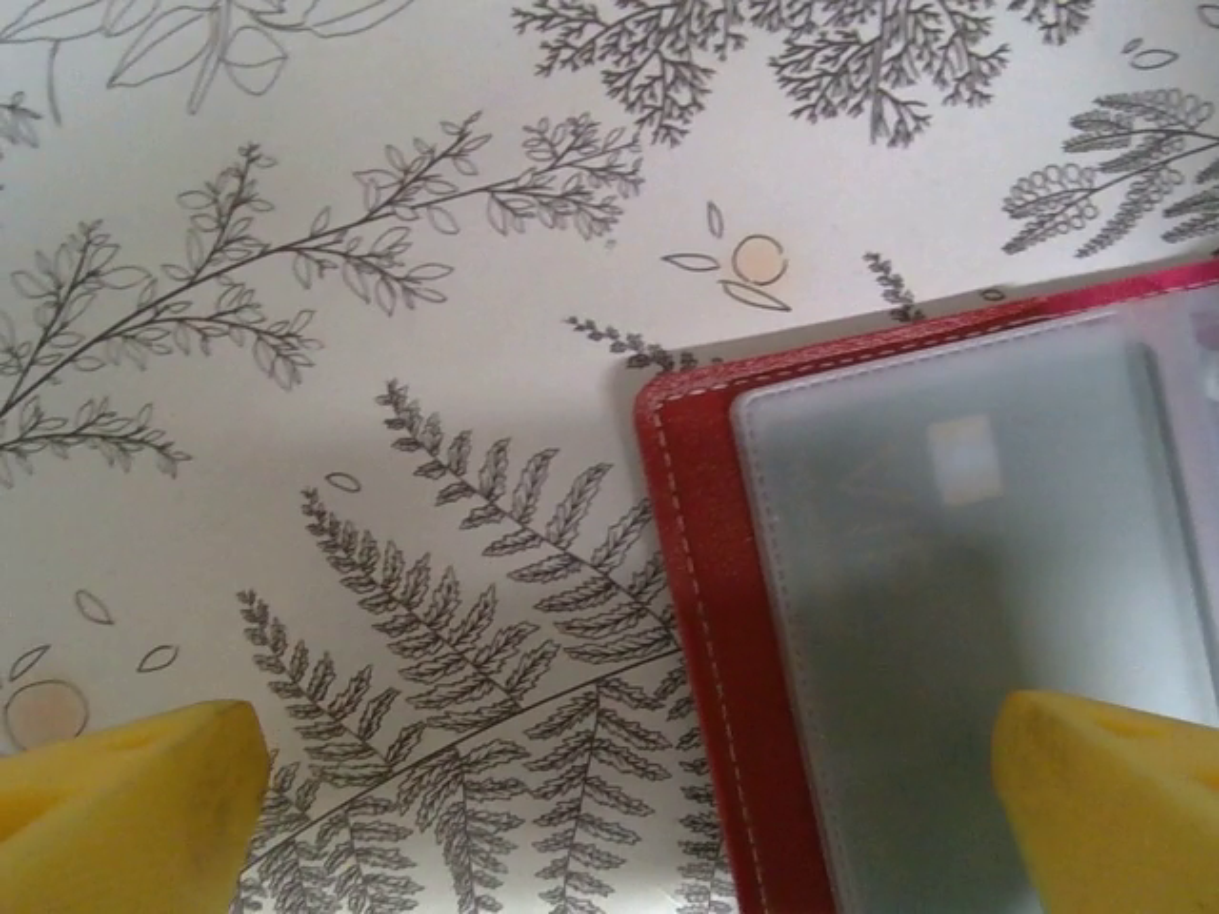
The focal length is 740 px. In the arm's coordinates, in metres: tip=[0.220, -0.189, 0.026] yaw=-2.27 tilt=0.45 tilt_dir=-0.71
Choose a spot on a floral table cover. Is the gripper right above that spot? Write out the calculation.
Floral table cover: at (353, 265)
Spot straight below the gripper: (629, 693)
Gap right in the image ≈ -0.039 m
Gap up in the image ≈ 0.064 m
Image right, in the arm's axes = (cos(yaw), sin(yaw)) = (cos(-2.27), sin(-2.27)) = (-0.644, -0.765)
Image up, in the arm's axes = (-sin(yaw), cos(yaw)) = (0.765, -0.644)
Move = gap right * image right + gap up * image up = -0.039 * (-0.644, -0.765) + 0.064 * (0.765, -0.644) = (0.074, -0.011) m
New position = tip + move = (0.220, -0.189) + (0.074, -0.011) = (0.294, -0.200) m
Length of the move = sqrt(0.074^2 + (-0.011)^2) = 0.075 m
Lined up (within 0.02 m)? 0.075 >= 0.02, so no
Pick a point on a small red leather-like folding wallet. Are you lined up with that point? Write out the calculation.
Small red leather-like folding wallet: at (924, 518)
Spot straight below the gripper: (629, 693)
Gap right in the image ≈ 0.040 m
Gap up in the image ≈ 0.026 m
Image right, in the arm's axes = (cos(yaw), sin(yaw)) = (cos(-2.27), sin(-2.27)) = (-0.644, -0.765)
Image up, in the arm's axes = (-sin(yaw), cos(yaw)) = (0.765, -0.644)
Move = gap right * image right + gap up * image up = 0.040 * (-0.644, -0.765) + 0.026 * (0.765, -0.644) = (-0.006, -0.047) m
New position = tip + move = (0.220, -0.189) + (-0.006, -0.047) = (0.214, -0.236) m
Length of the move = sqrt((-0.006)^2 + (-0.047)^2) = 0.047 m
Lined up (within 0.02 m)? 0.047 >= 0.02, so no
